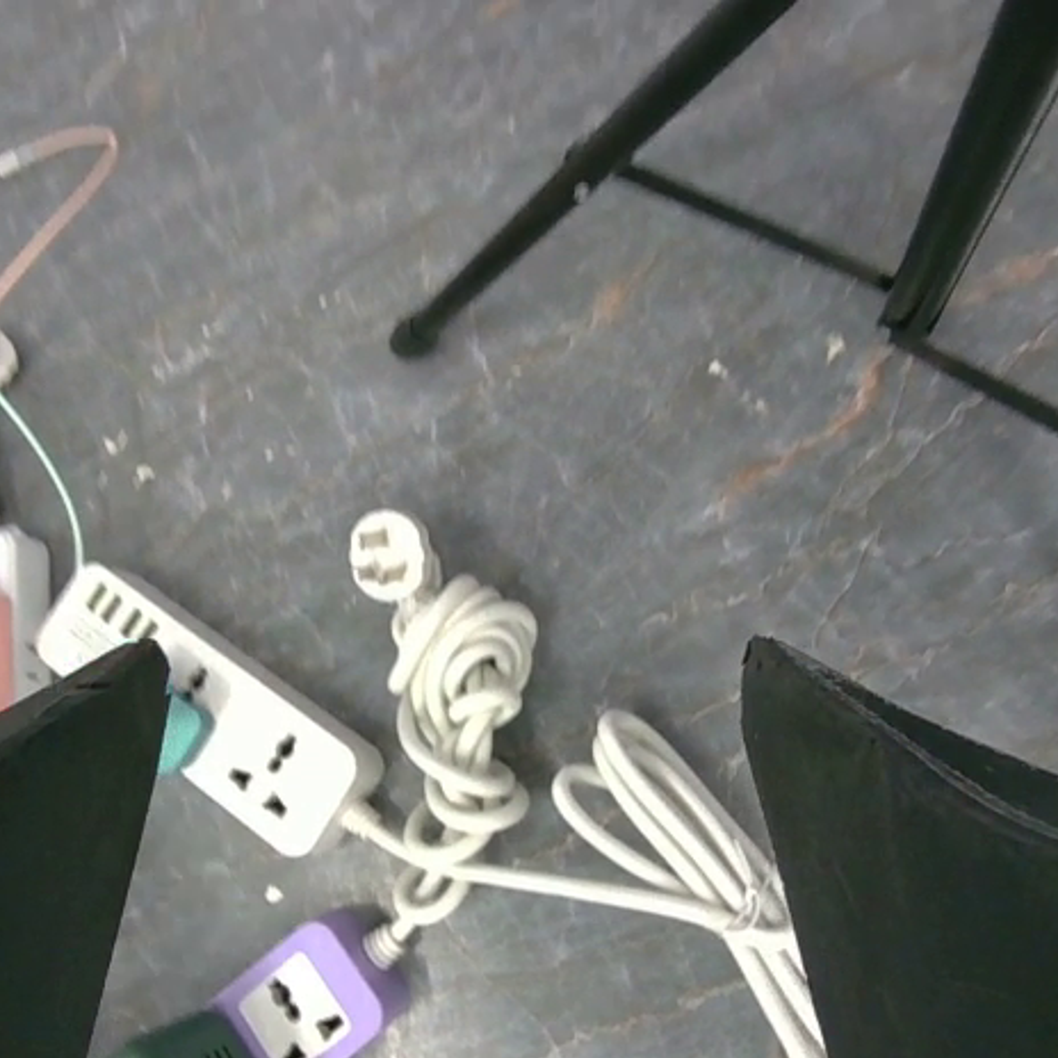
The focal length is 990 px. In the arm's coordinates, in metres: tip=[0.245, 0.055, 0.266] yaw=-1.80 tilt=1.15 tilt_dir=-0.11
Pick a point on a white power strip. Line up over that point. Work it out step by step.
White power strip: at (286, 764)
Where the gripper would land: (615, 741)
Gap right in the picture ≈ -0.129 m
Gap up in the picture ≈ -0.006 m
Picture right, in the arm's axes = (cos(yaw), sin(yaw)) = (cos(-1.80), sin(-1.80)) = (-0.227, -0.974)
Picture up, in the arm's axes = (-sin(yaw), cos(yaw)) = (0.974, -0.227)
Move = gap right × picture right + gap up × picture up = -0.129 × (-0.227, -0.974) + (-0.006) × (0.974, -0.227) = (0.023, 0.127) m
New position = tip + move = (0.245, 0.055) + (0.023, 0.127) = (0.268, 0.182) m
Distance to move = √(0.023² + 0.127²) = 0.129 m
Lined up before moving (within 0.02 m)? 0.129 ≥ 0.02, so no
